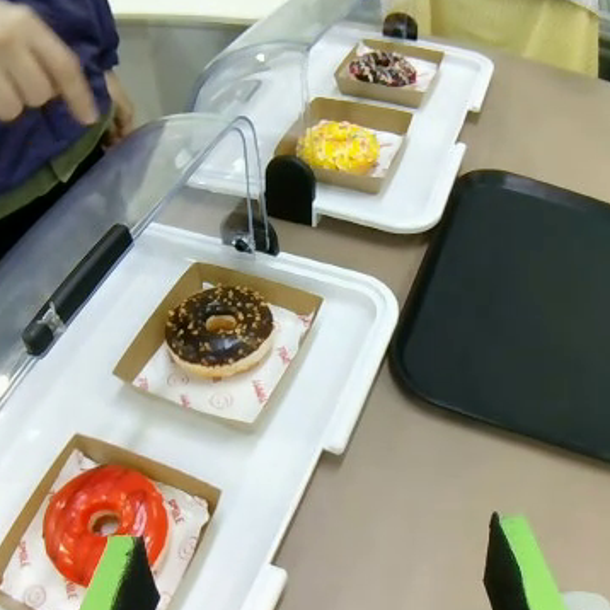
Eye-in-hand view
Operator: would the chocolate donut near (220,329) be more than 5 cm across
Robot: yep
